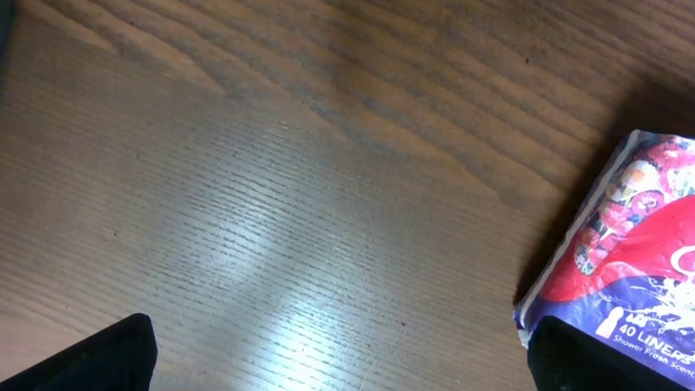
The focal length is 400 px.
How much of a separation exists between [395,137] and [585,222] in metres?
0.10

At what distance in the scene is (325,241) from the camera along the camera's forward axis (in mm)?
232

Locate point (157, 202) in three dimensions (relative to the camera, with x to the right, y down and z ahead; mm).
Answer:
(-111, 4, 227)

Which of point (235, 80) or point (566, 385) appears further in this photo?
point (235, 80)

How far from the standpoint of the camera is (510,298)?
9.46 inches

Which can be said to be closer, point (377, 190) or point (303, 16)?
point (303, 16)

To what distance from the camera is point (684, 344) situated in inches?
7.08

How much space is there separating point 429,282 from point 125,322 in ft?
0.59

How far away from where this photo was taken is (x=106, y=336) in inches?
3.21

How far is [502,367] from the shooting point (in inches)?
10.01

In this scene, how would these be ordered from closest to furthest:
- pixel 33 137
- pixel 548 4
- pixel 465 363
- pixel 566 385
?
pixel 566 385
pixel 548 4
pixel 33 137
pixel 465 363

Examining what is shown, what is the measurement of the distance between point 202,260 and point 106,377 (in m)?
0.16

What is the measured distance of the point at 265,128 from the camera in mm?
214

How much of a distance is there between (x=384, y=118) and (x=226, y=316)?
0.16 metres

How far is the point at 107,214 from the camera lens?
0.751 feet

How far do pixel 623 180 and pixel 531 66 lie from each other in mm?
71

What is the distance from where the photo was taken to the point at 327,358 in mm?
254

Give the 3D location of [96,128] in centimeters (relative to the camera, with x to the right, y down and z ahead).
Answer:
(-14.0, -3.8, 21.5)

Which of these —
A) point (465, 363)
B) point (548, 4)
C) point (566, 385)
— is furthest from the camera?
point (465, 363)

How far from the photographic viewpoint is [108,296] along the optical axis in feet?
0.80

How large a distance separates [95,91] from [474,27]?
203mm

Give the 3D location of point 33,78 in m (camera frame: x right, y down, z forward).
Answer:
(-0.170, -0.064, 0.209)
